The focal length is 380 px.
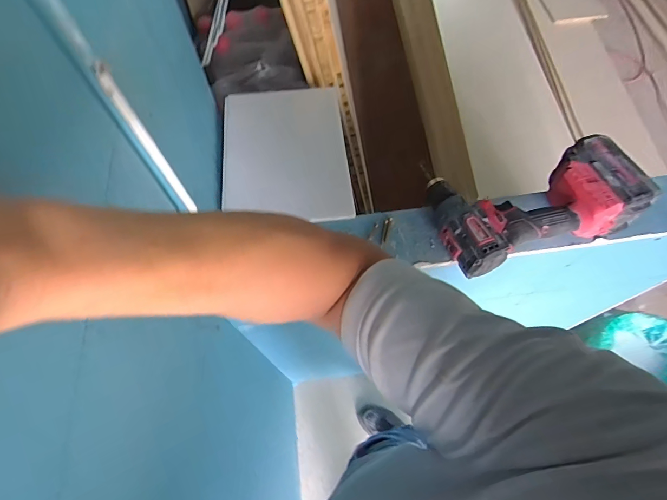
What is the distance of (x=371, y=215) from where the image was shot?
556 millimetres

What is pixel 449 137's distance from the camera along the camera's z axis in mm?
1482

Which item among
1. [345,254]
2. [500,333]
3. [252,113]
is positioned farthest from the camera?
[252,113]

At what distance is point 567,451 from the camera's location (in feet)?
0.584

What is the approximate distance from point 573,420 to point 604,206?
39.2 centimetres

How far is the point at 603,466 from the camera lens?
0.169m

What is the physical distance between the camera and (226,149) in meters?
0.603

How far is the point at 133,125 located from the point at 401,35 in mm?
2358

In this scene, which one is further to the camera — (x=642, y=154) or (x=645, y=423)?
(x=642, y=154)

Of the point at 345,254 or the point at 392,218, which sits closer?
the point at 345,254

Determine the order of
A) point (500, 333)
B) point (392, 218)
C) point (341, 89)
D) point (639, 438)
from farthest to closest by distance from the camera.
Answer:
point (341, 89) > point (392, 218) > point (500, 333) > point (639, 438)

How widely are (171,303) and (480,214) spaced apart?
1.315 feet

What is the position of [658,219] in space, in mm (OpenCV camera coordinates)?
(479, -44, 568)

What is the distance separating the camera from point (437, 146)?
162.3 centimetres

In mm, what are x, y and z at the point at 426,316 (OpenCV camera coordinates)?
(60, 43, 249)

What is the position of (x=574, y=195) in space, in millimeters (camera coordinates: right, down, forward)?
(309, -71, 495)

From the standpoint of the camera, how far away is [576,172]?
50.4 centimetres

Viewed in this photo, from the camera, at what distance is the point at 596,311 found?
0.935m

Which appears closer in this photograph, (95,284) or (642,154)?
(95,284)

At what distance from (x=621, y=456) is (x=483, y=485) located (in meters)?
0.070

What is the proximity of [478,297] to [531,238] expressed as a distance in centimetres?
61.9

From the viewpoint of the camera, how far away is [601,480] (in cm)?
16.7
